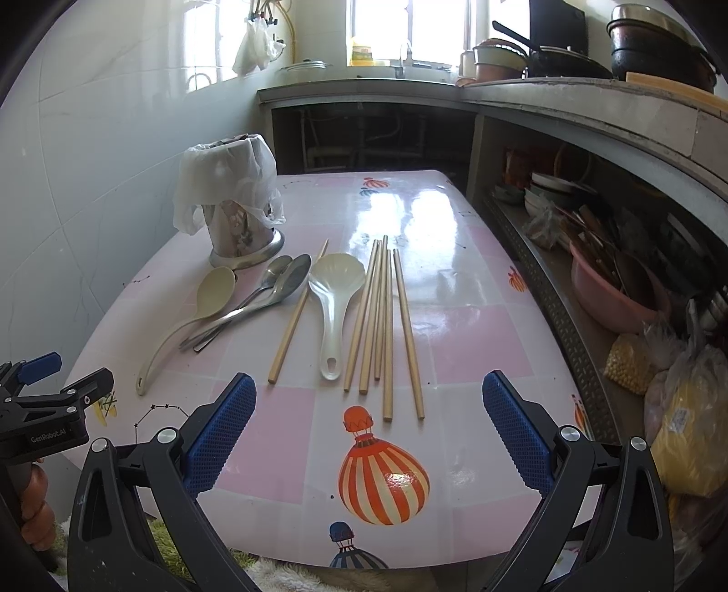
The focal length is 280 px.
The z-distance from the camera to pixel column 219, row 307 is 27.4 cm.
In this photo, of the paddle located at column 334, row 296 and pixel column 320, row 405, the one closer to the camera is pixel column 320, row 405.
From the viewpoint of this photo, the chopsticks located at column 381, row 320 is 27.7 cm away.
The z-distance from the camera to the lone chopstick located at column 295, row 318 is 27.7 cm.
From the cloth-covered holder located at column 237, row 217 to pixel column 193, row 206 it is 6.2 cm.
